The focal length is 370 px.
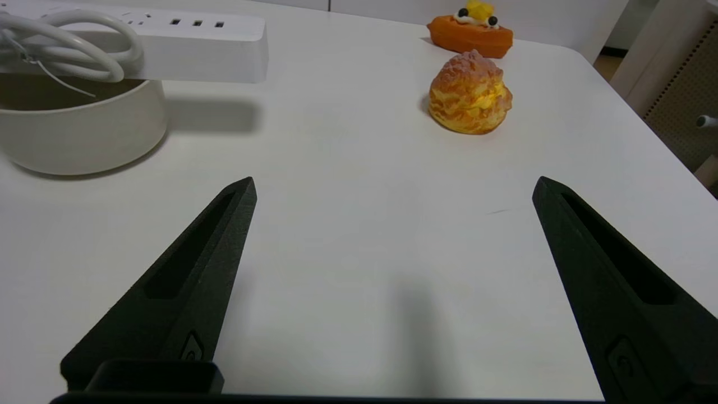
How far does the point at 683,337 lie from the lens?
0.229 feet

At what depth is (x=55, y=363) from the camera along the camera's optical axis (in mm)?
157

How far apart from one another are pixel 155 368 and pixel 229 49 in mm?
222

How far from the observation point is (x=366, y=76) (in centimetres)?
42.9

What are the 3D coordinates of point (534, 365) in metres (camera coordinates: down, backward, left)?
(0.081, -0.185, -0.088)

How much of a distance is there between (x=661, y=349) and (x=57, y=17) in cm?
30.3

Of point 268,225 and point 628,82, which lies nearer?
point 268,225

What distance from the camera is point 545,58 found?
0.548 meters

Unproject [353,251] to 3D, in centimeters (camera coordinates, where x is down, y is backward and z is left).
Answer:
(2.7, -22.7, 0.5)

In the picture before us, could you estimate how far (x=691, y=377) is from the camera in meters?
0.064

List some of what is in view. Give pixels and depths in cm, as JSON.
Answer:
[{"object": "bowl", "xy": [84, 135], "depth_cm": 21.9}, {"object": "strip", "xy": [185, 47], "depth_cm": 23.2}]

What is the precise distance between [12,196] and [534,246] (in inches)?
13.31

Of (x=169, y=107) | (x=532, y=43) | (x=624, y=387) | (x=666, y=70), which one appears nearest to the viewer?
(x=624, y=387)

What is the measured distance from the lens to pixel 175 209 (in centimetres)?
23.3

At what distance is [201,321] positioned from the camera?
0.084 m

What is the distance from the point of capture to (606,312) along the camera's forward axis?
86mm

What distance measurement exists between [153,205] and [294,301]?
0.383 feet

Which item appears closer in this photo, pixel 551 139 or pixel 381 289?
pixel 381 289
